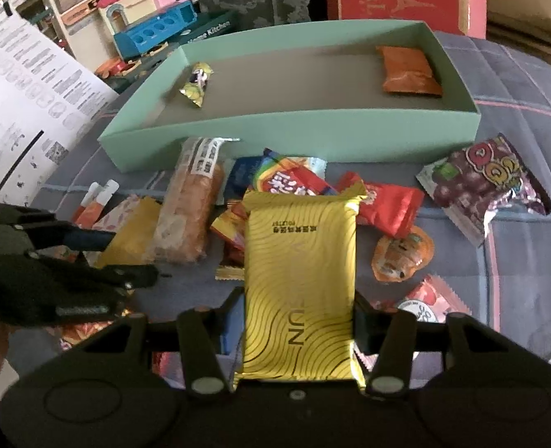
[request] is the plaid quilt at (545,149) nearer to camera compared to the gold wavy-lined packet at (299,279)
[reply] No
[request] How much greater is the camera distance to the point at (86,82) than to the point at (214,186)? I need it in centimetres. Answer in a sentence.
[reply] From the camera, the point at (86,82) is more distant than the point at (214,186) by 32.2 centimetres.
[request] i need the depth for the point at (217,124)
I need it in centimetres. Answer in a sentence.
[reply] The point at (217,124) lies at roughly 25.5 centimetres from the camera.
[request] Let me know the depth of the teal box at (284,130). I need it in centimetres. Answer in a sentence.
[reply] Looking through the camera, the teal box at (284,130) is about 24.9 centimetres away.
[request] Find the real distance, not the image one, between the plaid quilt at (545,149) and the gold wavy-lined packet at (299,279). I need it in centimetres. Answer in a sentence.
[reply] The direct distance between the plaid quilt at (545,149) and the gold wavy-lined packet at (299,279) works out to 30.2 centimetres.
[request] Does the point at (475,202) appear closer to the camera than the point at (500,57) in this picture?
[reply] Yes
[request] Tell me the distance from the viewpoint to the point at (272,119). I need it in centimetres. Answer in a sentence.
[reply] The camera depth at the point at (272,119) is 24.2 centimetres.
